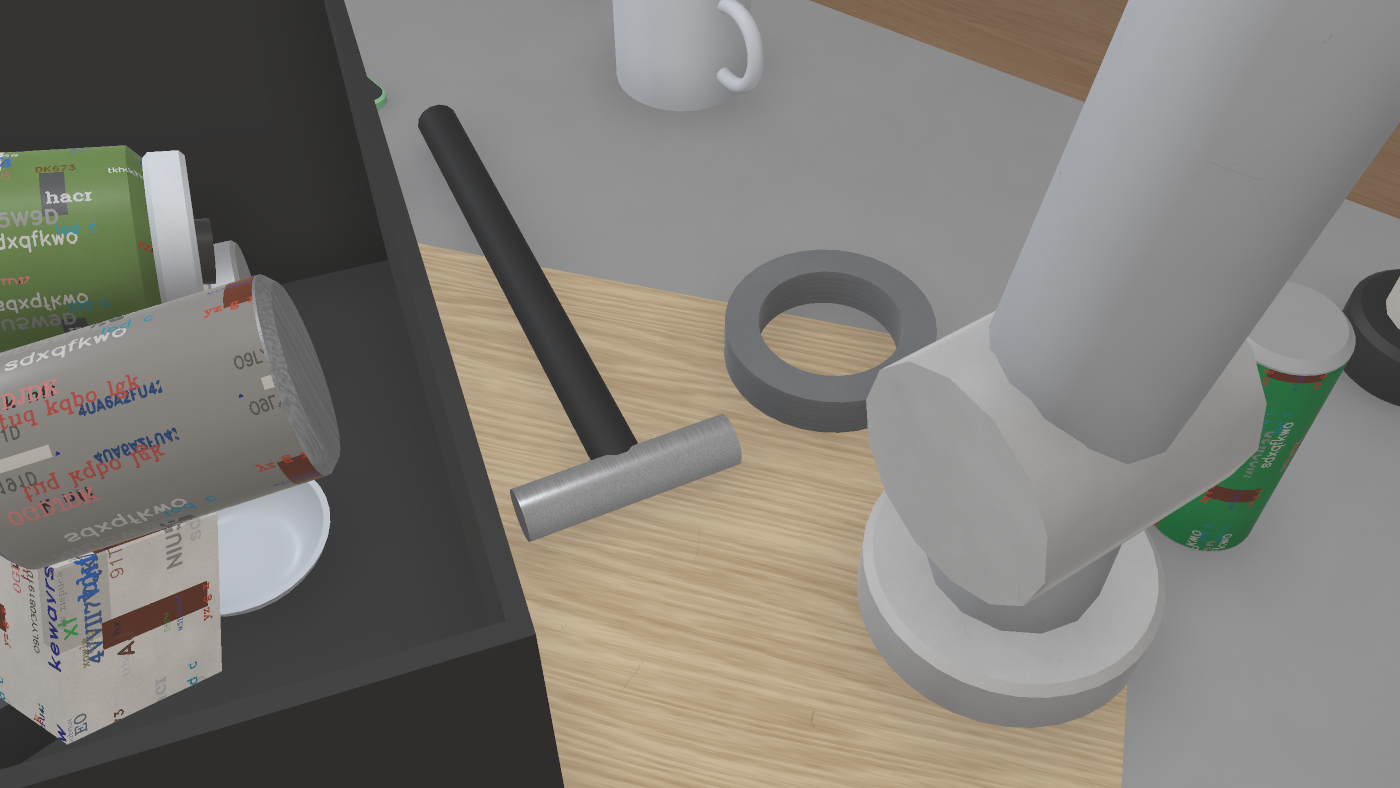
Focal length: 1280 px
The z-distance from the camera to the jar at <91, 238> is 44.9 centimetres.
From the surface at <187, 415> to the mug at <686, 51> it is 47.0 centimetres.
Straight-line distance, the surface at <530, 590> to the can at <158, 420>: 22.2 centimetres.
The jar at <91, 238> lies at a distance from the surface at <1215, 435> of about 40.6 centimetres.
Straight-line distance, the surface at <517, 176> to the surface at <1169, 353>: 48.6 centimetres.
The can at <158, 420> has a depth from the camera of 40.9 centimetres.
The mug at <686, 51> appears at a camera distance of 79.6 centimetres.
A string stretched from the surface at <578, 676> to the surface at <683, 458> would measure 11.5 centimetres.
